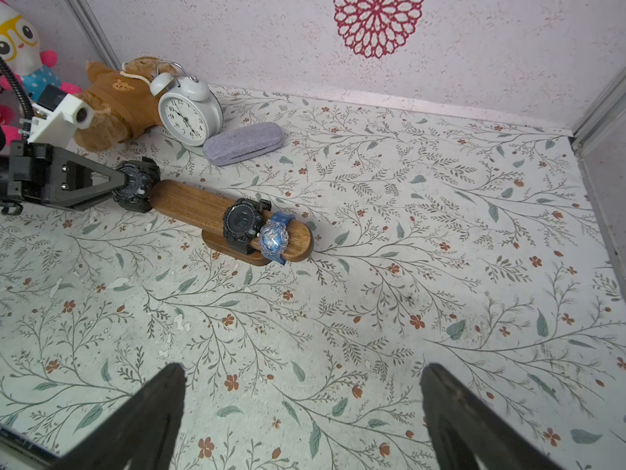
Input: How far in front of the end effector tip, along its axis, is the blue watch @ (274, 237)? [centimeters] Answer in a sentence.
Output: The fingertips would draw even with the blue watch @ (274, 237) after a forward move of 22.3 cm.
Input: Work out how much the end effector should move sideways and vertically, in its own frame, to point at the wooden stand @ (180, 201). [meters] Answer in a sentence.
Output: Aligning the claw with the wooden stand @ (180, 201) in the end effector's frame takes 0.184 m left and 0.049 m down.
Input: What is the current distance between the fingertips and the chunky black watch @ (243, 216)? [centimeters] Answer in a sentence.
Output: From the end effector fingertips to the chunky black watch @ (243, 216) it is 26.7 cm.
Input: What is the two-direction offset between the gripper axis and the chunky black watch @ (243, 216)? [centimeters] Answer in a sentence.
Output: The in-plane displacement from the gripper axis to the chunky black watch @ (243, 216) amounts to 8.2 cm left and 4.9 cm down.
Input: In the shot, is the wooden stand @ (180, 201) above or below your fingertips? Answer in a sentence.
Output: In the shot, the wooden stand @ (180, 201) is above the fingertips.
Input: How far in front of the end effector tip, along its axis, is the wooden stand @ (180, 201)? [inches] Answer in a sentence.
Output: The remaining forward travel before the fingers are even with the wooden stand @ (180, 201) is 11.7 in.
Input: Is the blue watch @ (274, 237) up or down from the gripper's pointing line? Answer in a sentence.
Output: For pointing at the blue watch @ (274, 237), the required vertical shift in the gripper frame is down.
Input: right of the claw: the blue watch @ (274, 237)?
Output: no
